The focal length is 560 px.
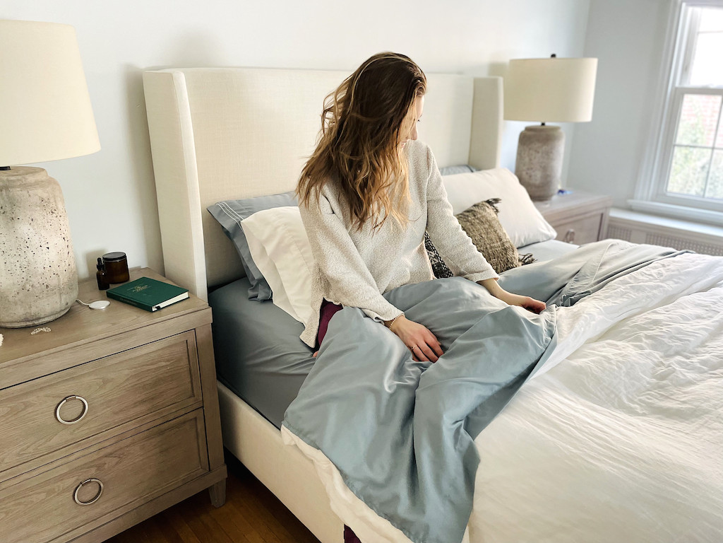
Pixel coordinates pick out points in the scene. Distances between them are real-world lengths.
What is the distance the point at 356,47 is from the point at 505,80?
101cm

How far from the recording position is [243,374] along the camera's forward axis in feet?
5.29

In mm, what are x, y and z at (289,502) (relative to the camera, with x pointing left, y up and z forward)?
(194, -624, 1516)

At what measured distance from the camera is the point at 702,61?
3125mm

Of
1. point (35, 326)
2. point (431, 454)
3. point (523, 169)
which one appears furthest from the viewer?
point (523, 169)

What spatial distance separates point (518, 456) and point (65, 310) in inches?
43.2

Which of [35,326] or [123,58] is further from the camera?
[123,58]

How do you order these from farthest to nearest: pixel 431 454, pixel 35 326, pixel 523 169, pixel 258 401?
pixel 523 169
pixel 258 401
pixel 35 326
pixel 431 454

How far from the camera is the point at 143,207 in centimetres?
177

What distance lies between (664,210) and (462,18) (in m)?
1.71

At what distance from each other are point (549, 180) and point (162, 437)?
7.36 feet

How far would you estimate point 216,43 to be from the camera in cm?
180

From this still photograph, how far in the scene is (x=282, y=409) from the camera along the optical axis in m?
1.46

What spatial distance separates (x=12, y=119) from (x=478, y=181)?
171 centimetres

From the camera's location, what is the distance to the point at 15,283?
1.26 m

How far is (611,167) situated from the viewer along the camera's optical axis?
3.49 meters

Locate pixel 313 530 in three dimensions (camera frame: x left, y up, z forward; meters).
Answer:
(0.13, -0.67, 1.45)

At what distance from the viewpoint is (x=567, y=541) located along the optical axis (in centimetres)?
91

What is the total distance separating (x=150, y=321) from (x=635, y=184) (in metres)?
3.07

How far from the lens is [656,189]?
11.1 ft

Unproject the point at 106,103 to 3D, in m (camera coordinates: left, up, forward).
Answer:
(0.73, 0.48, 1.60)

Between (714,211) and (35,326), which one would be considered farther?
(714,211)

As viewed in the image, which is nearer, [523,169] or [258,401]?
[258,401]
